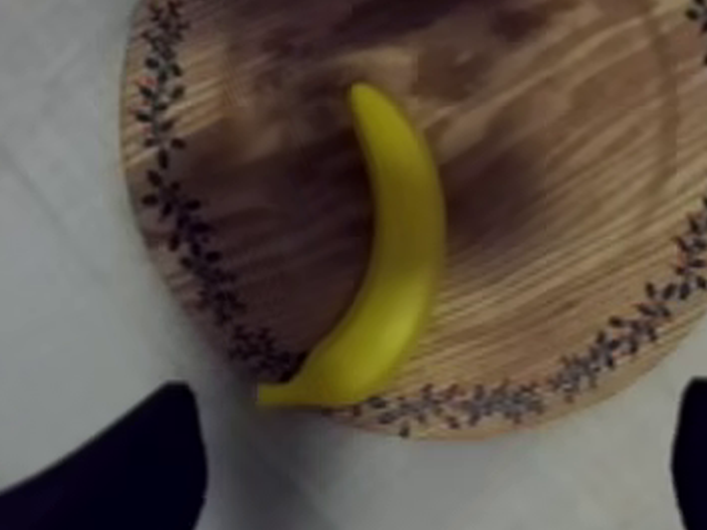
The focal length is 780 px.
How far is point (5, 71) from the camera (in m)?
0.320
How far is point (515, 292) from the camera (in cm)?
35.9
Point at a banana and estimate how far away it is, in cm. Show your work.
Position in the image: (352, 364)
Edge pixels: (328, 407), (413, 126)
Apparent span = sqrt((413 - 328)^2 + (407 - 126)^2) = 294 px
True span ≈ 12.3 cm
Depth = focal length * true span / apparent span = 780 * 12.3 / 294 = 32.6 cm
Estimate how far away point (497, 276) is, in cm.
35.7
